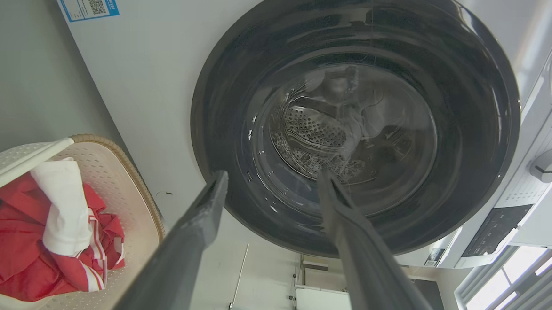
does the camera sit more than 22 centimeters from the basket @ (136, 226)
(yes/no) Yes.
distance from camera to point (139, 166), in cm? 50.0 centimeters.
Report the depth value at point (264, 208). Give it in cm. 47.7 centimeters.
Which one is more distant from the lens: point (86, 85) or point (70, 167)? Point (86, 85).
